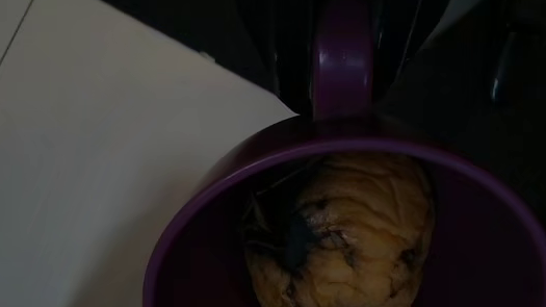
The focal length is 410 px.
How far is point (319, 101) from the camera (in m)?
0.079
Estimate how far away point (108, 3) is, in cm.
66.2
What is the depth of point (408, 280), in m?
0.127
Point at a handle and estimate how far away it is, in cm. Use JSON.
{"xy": [342, 80], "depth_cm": 7.8}
